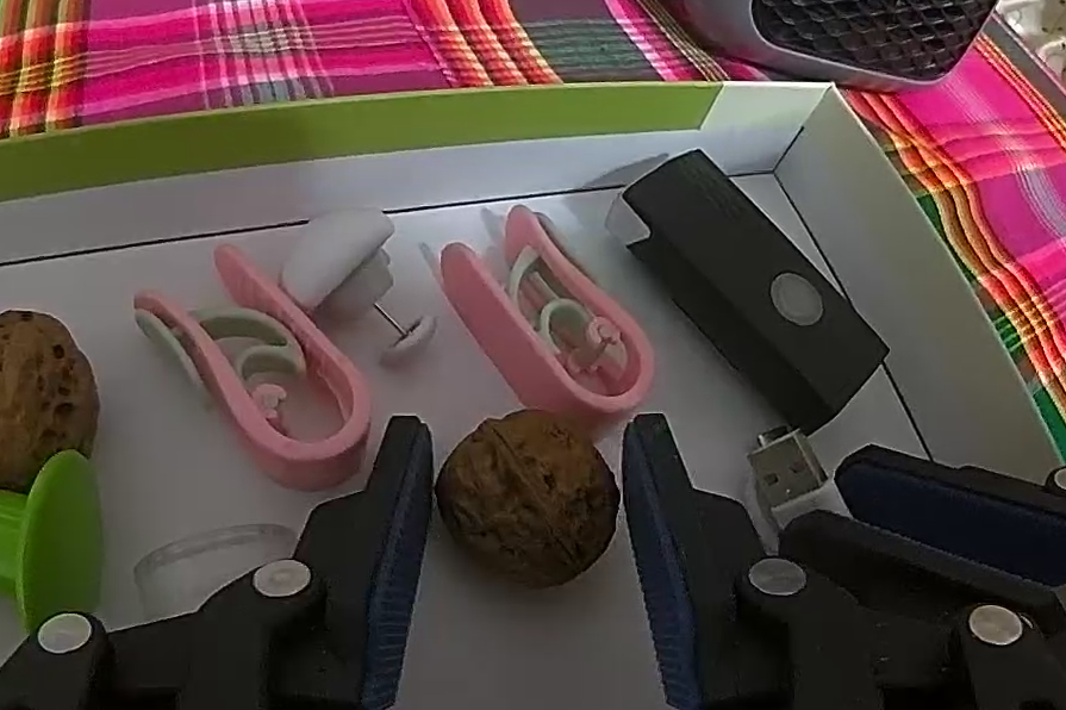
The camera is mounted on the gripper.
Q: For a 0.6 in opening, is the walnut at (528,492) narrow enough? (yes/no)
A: No.
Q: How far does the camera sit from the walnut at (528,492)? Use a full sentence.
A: The camera sees the walnut at (528,492) at a depth of 4.2 in.
